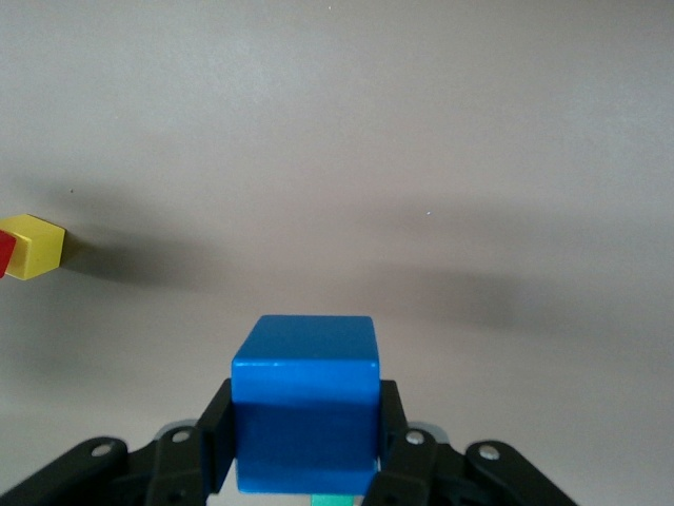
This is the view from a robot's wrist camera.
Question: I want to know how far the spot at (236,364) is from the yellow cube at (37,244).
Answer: They're about 40.7 cm apart.

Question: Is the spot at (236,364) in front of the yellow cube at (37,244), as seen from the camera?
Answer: Yes.

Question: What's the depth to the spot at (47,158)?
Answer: Somewhere near 43.5 cm.

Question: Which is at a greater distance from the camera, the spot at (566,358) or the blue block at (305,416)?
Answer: The spot at (566,358) is the more distant one.

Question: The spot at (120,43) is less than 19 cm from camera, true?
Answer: No.

